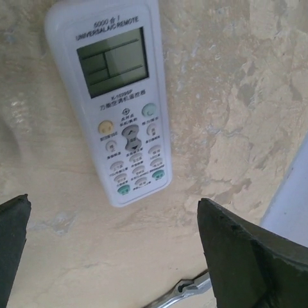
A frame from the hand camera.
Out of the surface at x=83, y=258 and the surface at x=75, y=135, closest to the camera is the surface at x=75, y=135.
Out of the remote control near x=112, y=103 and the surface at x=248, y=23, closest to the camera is the remote control near x=112, y=103.
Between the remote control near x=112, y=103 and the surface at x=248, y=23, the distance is 100 millimetres.
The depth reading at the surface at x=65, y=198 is 192 millimetres.
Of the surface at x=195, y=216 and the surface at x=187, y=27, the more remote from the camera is the surface at x=195, y=216.
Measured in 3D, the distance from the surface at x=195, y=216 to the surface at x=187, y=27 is 198 millimetres.
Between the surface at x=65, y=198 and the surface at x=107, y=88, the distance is 97 millimetres.
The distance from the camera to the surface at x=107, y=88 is 130 millimetres.
